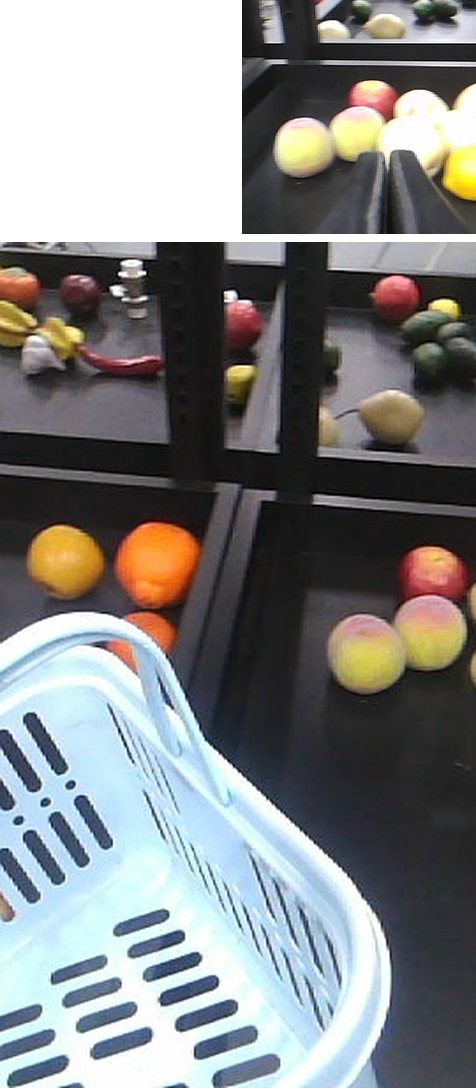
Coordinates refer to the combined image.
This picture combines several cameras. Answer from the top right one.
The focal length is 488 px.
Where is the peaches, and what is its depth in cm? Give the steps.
Pixel: (304, 145)
Edge pixels: (273, 147), (334, 147)
Size in pixels = 334 - 273 = 61 px
True size ≈ 7.8 cm
Depth = focal length × true size / size in pixels = 488 × 7.8 / 61 = 62.4 cm
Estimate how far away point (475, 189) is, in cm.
55.7
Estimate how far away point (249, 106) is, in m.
0.786
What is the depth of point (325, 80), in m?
0.865
